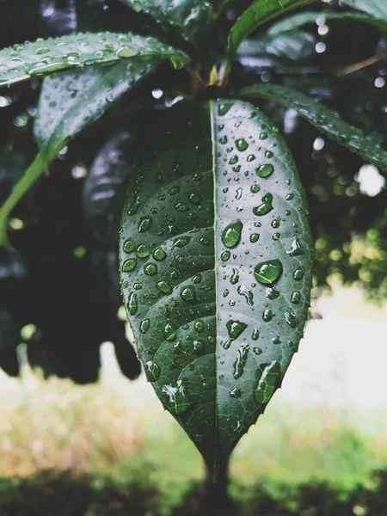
How far from the camera would you say the small water bead at <267, 382> is? Reply in plain English.
The camera is 167 millimeters from the small water bead at <267, 382>.

Which is the far one, the surface at <89, 110> or the green leaf at <215, 266>? Reply in plain English.
The surface at <89, 110>, it's more distant.

Estimate depth: the surface at <78, 77>. Reply in plain English.
It's about 238 millimeters away.

Given 500 millimeters, is the surface at <359, 2> nearer the camera than that?
Yes

From the camera's point of view, is the surface at <140, 321> more than 80 millimeters away?
Yes

Let me check the distance from the green leaf at <215, 266> to the small water bead at <267, 382>. Reply in plain English.
Best guess: 34 millimeters.

